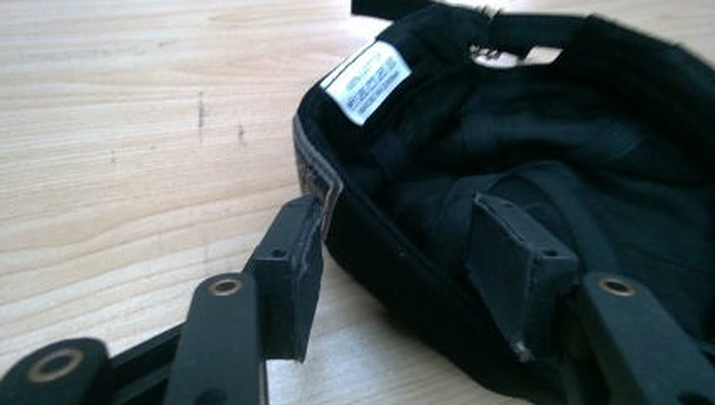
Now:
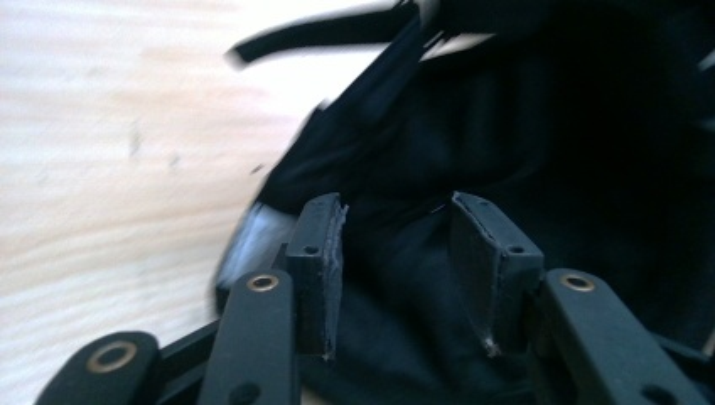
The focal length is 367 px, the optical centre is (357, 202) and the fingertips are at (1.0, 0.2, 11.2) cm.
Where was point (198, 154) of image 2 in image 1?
[266, 123]
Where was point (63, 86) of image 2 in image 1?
[134, 61]
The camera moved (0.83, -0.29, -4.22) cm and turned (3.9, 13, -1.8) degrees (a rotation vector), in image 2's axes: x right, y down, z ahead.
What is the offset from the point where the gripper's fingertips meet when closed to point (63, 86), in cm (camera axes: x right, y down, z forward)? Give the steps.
In image 1: (134, 61)
Lens distortion: small
With the camera's turn undone = (134, 61) rotated by (-3.9, -13, 1.8) degrees = (13, 56)
Shift in x = 13 - 63 = -50 px
Pixels from centre = 13 - 357 = -344 px
Depth = (focal length * move right - pixels from centre * move ahead) / shift = (367 * 0.83 - (-344) * (-4.22)) / (-50) = (304.61 - 1451.68) / (-50) = -1147.07 / (-50) = 22.9 cm
Right of the camera ~ -18.6 cm
Down from the camera ~ -7.3 cm
From the fingertips = (right, down, depth) - fingertips = (-18.6, -7.3, 22.9) - (1.0, 0.2, 11.2) = (-19.6, -7.5, 11.7) cm
Between the fingers? no
